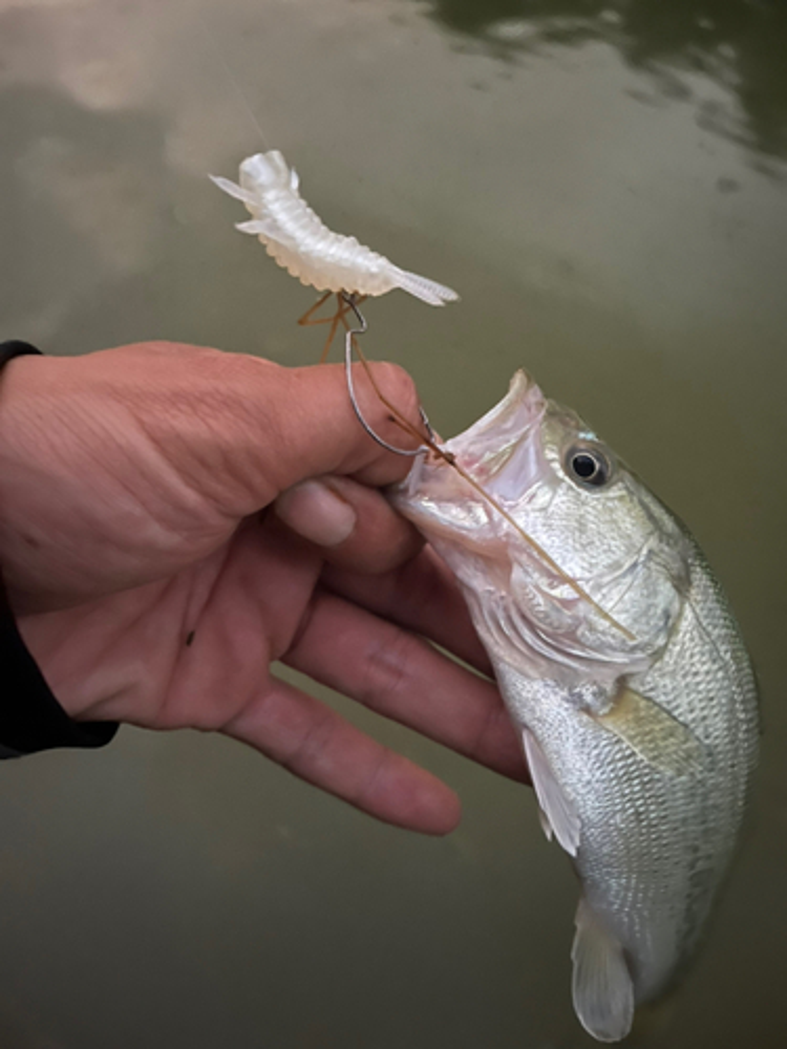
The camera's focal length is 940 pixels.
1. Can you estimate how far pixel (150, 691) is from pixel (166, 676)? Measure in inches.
0.3
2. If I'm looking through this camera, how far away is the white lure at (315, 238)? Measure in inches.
9.2
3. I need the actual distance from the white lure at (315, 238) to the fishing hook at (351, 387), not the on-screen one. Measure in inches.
1.7
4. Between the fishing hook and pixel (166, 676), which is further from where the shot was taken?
pixel (166, 676)
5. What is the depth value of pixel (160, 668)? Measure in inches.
13.3
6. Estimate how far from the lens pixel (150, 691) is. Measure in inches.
13.2
